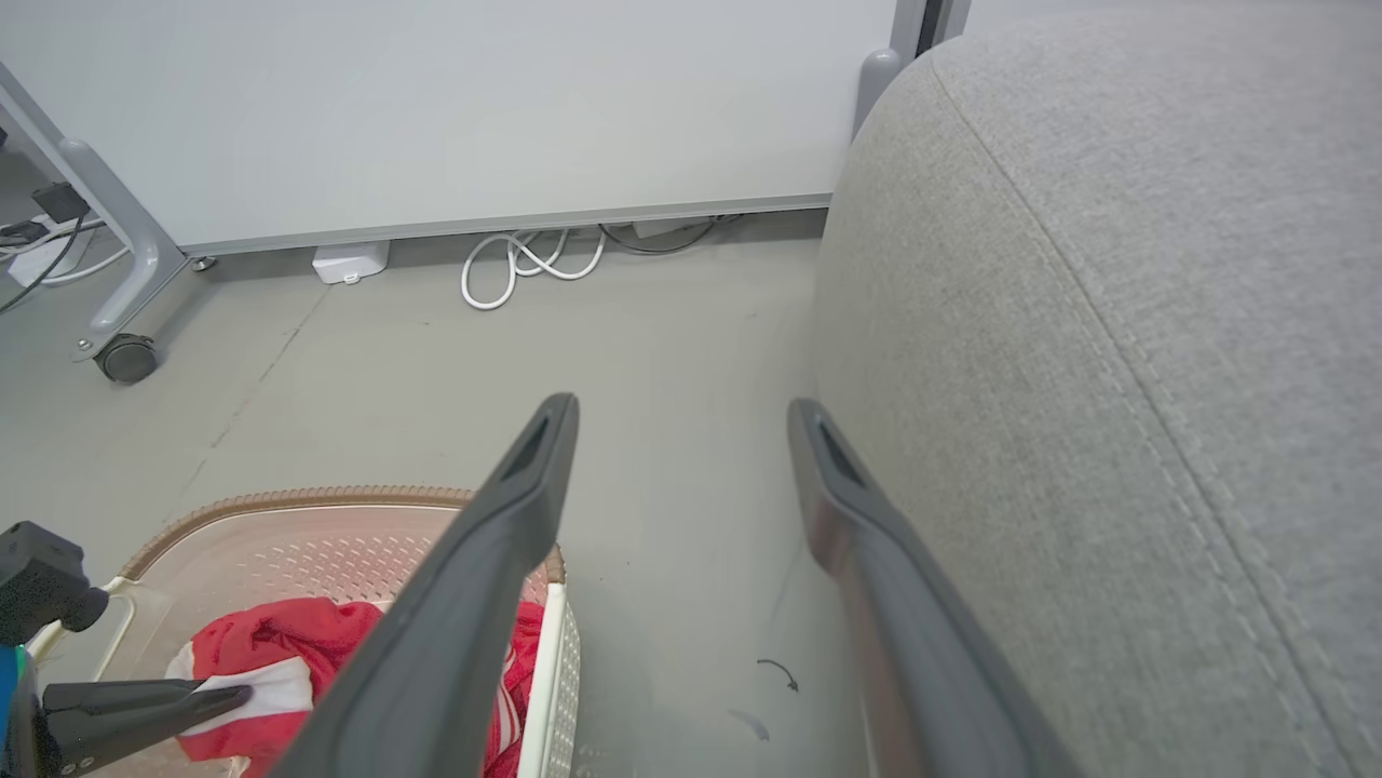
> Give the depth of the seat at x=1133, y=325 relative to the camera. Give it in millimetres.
140 millimetres
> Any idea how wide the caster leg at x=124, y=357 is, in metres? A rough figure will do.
0.07 metres
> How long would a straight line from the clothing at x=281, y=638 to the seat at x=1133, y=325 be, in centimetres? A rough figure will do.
43 centimetres
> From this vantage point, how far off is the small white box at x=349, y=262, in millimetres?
744 millimetres
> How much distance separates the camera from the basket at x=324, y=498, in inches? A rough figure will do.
13 inches
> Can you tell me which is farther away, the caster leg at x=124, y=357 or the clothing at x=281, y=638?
The caster leg
